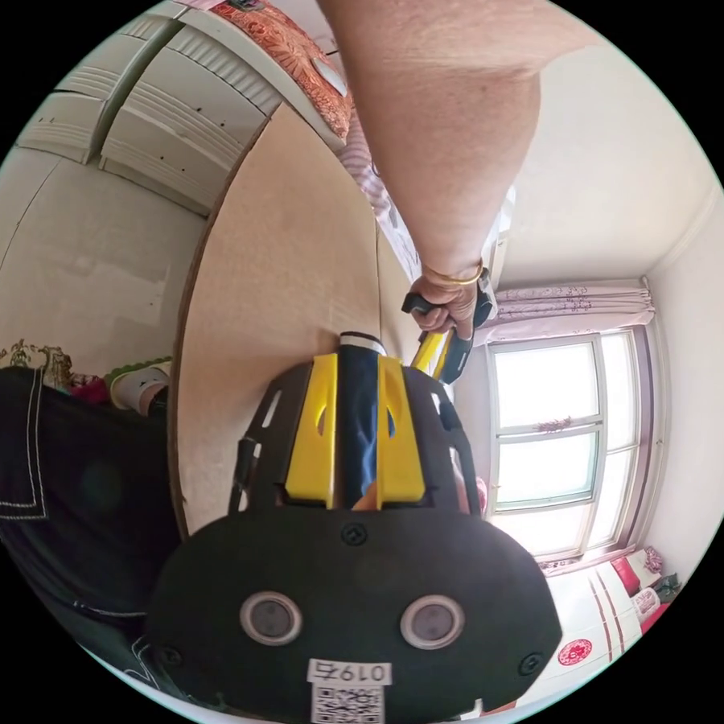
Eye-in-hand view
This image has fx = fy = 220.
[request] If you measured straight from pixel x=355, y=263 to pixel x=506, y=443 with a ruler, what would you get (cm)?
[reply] Around 383.2 cm.
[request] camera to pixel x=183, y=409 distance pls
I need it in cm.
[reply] Pixel x=183, y=409 sits about 14.3 cm away.
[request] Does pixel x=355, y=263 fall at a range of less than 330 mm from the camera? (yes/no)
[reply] no
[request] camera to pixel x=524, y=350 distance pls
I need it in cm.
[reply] About 323.4 cm.
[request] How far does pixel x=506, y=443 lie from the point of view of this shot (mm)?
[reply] It's roughly 3076 mm from the lens.
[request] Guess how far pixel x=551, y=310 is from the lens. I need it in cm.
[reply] Approximately 269.9 cm.
